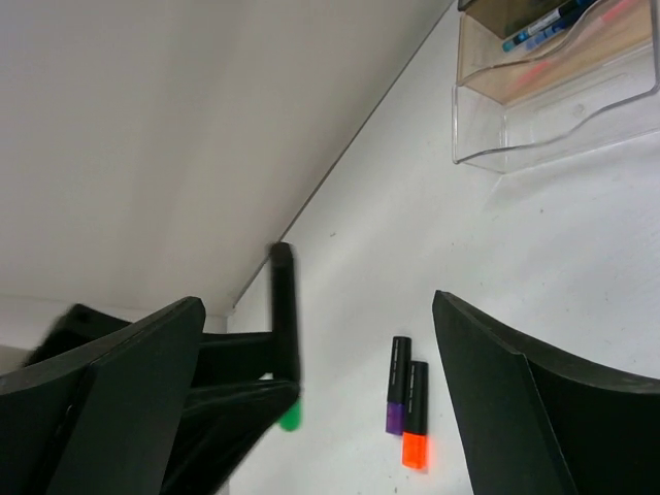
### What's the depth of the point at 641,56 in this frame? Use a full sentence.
The distance from the camera to the point at 641,56 is 0.305 meters.

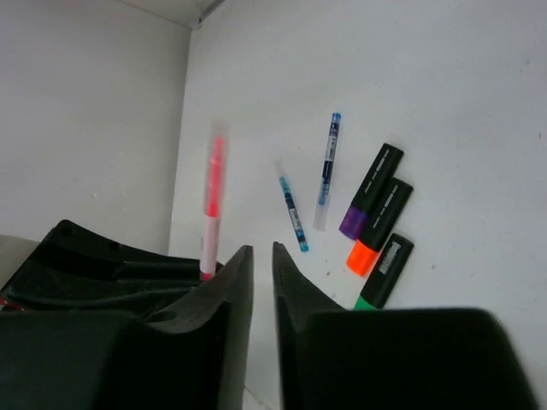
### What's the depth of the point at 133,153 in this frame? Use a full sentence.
The distance from the camera to the point at 133,153 is 0.802 meters.

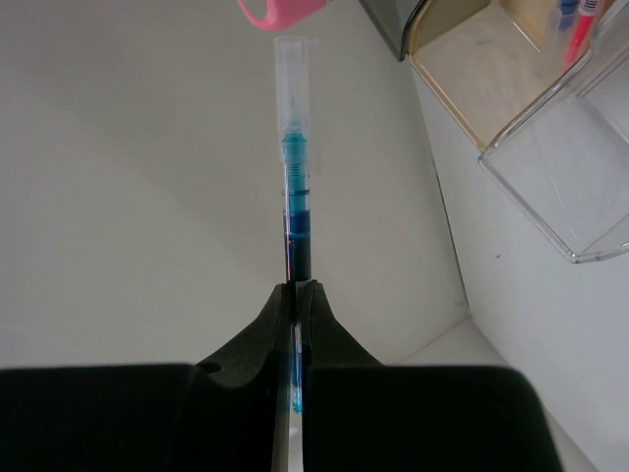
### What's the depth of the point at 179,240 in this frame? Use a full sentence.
The distance from the camera to the point at 179,240 is 0.468 meters.

